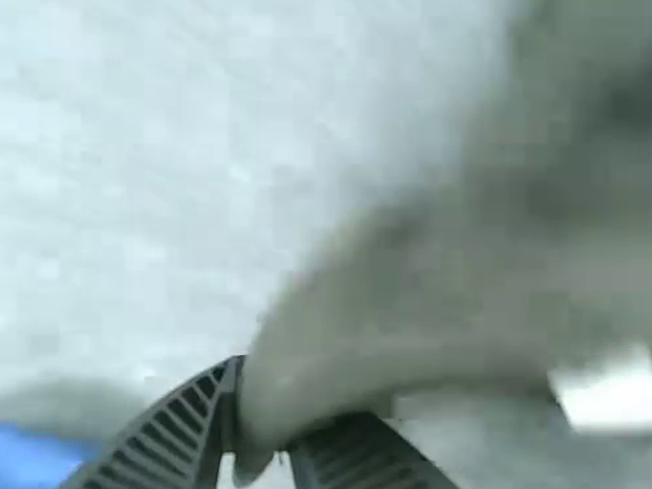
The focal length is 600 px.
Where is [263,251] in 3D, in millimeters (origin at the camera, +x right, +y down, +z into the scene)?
(-28, 3, 266)

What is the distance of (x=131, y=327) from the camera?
0.27 meters

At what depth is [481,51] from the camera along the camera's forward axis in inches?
10.50

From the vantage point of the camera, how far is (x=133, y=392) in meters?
0.26

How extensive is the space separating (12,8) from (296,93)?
0.18m

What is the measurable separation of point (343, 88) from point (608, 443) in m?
0.18

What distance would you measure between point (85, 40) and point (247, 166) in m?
0.12

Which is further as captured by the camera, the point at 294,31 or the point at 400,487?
the point at 294,31

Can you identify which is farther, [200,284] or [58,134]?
[58,134]

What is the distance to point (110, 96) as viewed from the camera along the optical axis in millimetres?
304

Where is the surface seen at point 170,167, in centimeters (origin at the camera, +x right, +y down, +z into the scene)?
(-7.5, -3.7, 28.7)

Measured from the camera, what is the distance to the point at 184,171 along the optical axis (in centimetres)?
28.5

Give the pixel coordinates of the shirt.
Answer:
(452, 297)

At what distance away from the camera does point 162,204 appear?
0.28m

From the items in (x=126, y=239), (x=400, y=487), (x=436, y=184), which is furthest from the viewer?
(x=126, y=239)

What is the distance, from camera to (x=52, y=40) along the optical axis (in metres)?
0.32

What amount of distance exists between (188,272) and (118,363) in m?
0.05

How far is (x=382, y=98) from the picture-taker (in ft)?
0.89
